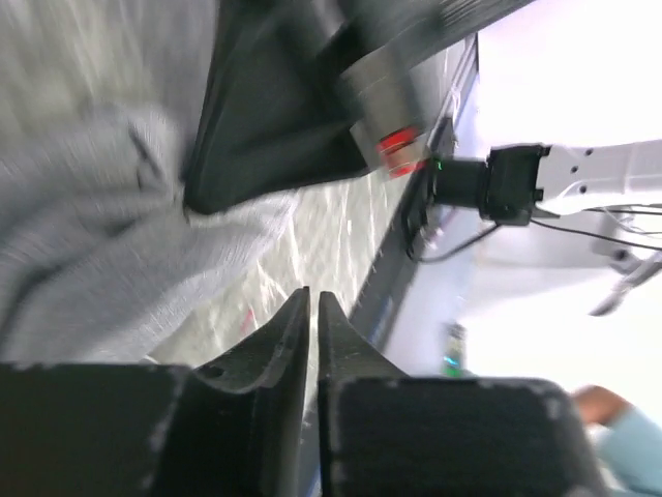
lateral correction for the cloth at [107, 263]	Left 74 millimeters
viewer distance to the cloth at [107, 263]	144 millimeters
